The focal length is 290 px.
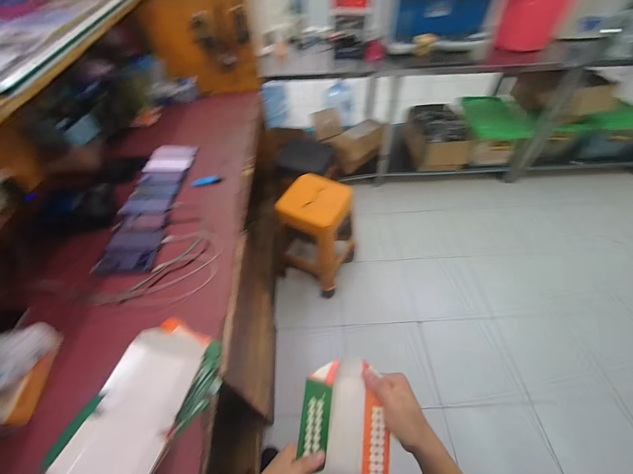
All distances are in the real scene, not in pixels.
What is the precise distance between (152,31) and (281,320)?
1601 mm

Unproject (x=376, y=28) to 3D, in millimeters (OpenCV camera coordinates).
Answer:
(349, -1224, 1695)

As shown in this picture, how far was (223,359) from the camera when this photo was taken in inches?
27.13

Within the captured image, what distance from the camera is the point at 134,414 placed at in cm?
59.0

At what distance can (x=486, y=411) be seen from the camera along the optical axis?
1.546 m

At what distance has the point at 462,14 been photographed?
1.626m

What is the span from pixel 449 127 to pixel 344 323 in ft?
5.271

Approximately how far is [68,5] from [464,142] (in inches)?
89.35

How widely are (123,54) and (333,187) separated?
3.638 feet

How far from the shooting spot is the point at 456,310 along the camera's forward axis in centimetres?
165.9

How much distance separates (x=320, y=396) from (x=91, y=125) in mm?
1331

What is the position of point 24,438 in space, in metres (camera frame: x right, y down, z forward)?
(-0.616, 0.425, 0.609)

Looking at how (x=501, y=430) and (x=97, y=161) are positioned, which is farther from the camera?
(x=501, y=430)

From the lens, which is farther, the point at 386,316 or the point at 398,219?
the point at 398,219

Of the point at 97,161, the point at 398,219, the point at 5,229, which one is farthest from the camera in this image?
the point at 398,219

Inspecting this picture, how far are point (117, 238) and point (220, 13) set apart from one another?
108.4 centimetres

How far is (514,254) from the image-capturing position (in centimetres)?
195.6

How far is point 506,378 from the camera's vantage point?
146.5cm

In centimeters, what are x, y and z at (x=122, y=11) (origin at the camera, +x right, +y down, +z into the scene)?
(-65.8, -76.8, 98.2)

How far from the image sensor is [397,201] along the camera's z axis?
2.155 m

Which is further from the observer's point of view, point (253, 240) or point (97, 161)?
point (253, 240)

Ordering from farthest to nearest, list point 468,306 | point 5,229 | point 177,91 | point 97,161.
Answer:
point 468,306 > point 177,91 > point 97,161 > point 5,229

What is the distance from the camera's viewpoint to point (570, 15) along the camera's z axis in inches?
60.54
